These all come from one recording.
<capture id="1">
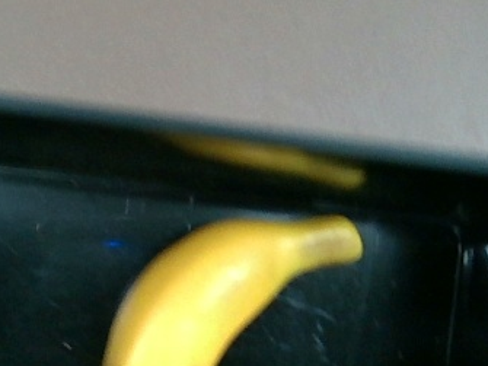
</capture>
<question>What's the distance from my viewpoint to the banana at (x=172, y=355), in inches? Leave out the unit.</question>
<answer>7</answer>
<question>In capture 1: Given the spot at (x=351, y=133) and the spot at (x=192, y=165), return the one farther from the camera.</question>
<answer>spot at (x=351, y=133)</answer>
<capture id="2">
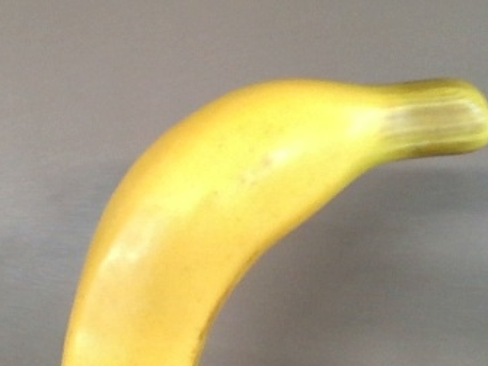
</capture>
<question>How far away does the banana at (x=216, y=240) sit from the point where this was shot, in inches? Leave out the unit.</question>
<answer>5</answer>
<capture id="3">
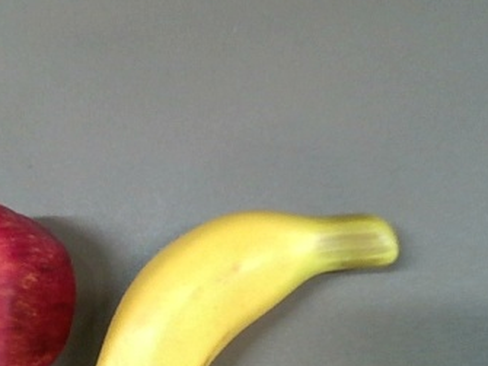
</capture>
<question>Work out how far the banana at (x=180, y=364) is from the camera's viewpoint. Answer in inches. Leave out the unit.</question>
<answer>7</answer>
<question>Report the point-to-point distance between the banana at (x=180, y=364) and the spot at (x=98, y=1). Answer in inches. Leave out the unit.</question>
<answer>6</answer>
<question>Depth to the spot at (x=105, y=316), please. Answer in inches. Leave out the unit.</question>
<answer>8</answer>
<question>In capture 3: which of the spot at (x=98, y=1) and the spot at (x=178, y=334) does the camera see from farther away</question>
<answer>spot at (x=98, y=1)</answer>
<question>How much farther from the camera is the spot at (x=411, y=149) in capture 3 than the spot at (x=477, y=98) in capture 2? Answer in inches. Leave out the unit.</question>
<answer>3</answer>
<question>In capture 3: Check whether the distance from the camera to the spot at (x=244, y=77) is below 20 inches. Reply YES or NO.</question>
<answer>YES</answer>
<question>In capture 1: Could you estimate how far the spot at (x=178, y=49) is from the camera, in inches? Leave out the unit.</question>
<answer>9</answer>
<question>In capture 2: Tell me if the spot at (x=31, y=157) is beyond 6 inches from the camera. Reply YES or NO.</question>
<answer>YES</answer>
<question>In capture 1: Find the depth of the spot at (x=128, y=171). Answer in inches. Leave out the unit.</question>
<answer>8</answer>
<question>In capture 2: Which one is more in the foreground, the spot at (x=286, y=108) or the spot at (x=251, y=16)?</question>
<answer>spot at (x=286, y=108)</answer>
